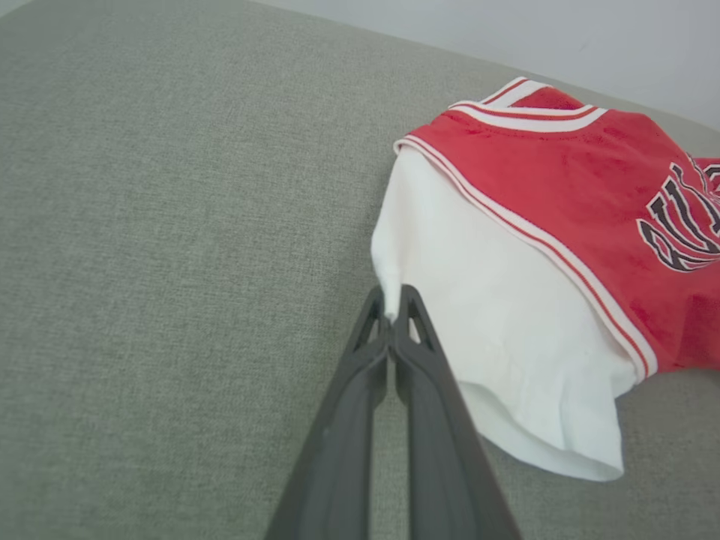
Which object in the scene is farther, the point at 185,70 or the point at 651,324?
the point at 185,70

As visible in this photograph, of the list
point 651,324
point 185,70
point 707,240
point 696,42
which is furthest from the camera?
point 696,42

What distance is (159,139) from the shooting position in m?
0.195

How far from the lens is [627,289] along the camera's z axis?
163 millimetres

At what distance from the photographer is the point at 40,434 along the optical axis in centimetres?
12.4

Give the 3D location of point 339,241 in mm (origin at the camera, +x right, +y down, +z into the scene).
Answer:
(-10, -14, 176)

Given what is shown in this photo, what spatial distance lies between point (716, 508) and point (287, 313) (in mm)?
202

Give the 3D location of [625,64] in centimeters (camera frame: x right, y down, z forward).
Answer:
(40.4, -31.3, 51.0)

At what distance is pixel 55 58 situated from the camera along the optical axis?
229mm

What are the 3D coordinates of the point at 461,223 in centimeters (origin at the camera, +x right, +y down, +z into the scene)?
(4.7, -2.1, 16.6)

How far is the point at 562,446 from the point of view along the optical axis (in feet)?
0.432

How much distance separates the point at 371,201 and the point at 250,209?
6.1 centimetres

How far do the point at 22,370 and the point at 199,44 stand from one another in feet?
0.755

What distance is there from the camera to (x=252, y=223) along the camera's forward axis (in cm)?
17.4

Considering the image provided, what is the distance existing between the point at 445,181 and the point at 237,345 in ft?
0.391

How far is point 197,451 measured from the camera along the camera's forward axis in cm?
12.9

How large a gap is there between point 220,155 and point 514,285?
16.0cm

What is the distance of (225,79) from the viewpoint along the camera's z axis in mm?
234

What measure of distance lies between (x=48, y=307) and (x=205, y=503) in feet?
0.307

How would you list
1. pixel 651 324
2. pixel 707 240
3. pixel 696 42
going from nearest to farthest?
pixel 651 324 < pixel 707 240 < pixel 696 42

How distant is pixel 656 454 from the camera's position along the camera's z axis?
14.7 centimetres

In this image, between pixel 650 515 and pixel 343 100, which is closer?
pixel 650 515

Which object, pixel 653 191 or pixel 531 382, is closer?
pixel 531 382
